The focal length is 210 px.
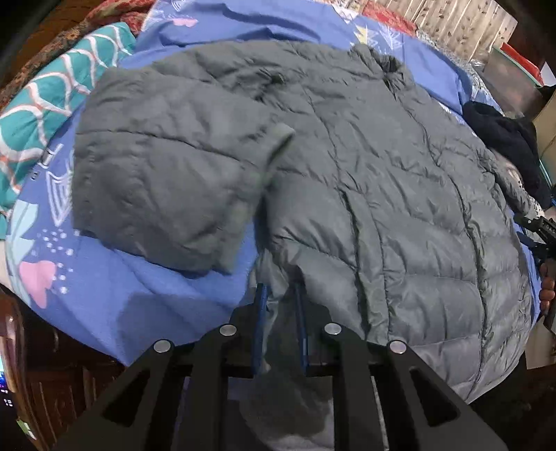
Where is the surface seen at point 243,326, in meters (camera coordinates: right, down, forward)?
(-0.014, 0.037, 0.081)

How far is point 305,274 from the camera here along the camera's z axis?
0.381 ft

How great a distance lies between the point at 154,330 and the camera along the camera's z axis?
12.4 centimetres

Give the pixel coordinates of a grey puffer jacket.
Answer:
[382,173]

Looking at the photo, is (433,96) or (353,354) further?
(433,96)

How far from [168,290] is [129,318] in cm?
4.6

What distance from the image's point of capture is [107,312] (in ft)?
0.392

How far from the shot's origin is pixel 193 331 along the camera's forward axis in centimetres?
12.4

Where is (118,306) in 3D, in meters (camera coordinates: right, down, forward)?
(-0.124, 0.055, 0.123)

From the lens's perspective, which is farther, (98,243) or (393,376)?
(98,243)

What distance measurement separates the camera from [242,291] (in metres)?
0.140

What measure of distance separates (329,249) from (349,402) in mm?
97

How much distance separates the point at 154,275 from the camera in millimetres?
130

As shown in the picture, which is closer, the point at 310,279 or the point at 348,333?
the point at 348,333

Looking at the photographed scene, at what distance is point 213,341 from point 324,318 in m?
0.048

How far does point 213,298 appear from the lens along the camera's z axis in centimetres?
13.5

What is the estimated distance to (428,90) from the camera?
15.30 inches
